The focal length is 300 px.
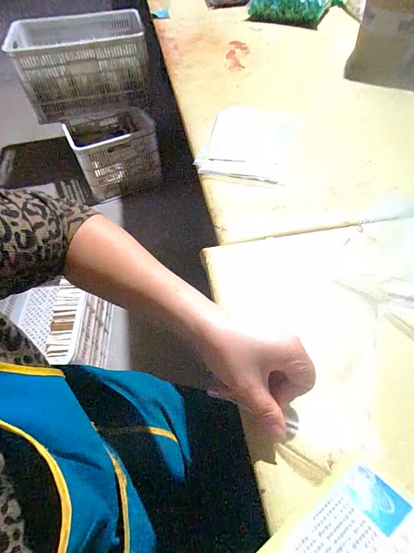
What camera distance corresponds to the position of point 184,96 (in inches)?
29.05

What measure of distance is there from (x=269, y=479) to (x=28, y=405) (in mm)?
215

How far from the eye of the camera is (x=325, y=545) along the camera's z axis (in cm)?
21.1

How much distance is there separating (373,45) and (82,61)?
1.214 m

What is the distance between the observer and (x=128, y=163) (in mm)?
1479

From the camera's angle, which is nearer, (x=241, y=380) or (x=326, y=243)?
(x=241, y=380)

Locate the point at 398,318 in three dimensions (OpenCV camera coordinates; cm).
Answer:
(23.4, 5.1, 36.5)

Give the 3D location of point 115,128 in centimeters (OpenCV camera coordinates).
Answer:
(-49.7, -80.0, 162.3)

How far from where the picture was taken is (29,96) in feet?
4.701

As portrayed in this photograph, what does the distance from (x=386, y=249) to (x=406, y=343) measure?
14.2 centimetres

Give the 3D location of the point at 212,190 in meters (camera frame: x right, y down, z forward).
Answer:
(0.010, -0.147, 0.510)

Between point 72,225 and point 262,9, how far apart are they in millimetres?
1192

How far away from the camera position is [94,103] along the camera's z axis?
1.547 metres

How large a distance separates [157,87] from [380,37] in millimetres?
914

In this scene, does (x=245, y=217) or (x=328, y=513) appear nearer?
(x=328, y=513)

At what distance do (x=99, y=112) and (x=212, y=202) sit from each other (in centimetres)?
143.7

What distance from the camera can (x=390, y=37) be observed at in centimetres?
74.2

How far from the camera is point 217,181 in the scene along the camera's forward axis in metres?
0.528

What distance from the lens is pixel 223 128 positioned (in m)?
0.633

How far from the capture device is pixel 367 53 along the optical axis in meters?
0.792

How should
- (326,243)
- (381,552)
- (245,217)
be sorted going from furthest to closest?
1. (245,217)
2. (326,243)
3. (381,552)

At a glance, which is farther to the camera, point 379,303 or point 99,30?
point 99,30

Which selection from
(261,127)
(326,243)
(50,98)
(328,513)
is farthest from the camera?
(50,98)
